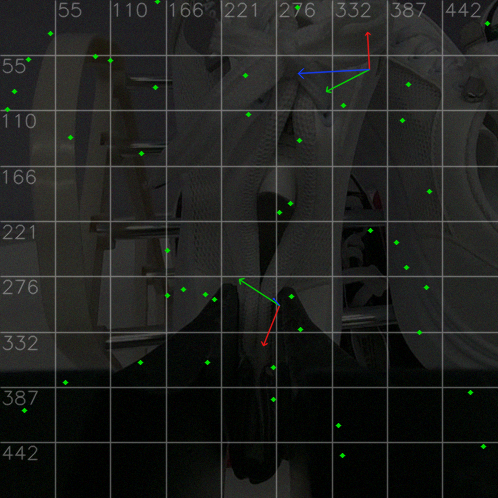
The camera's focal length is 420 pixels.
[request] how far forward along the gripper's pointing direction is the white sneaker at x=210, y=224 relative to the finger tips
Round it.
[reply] About 1 centimeter.
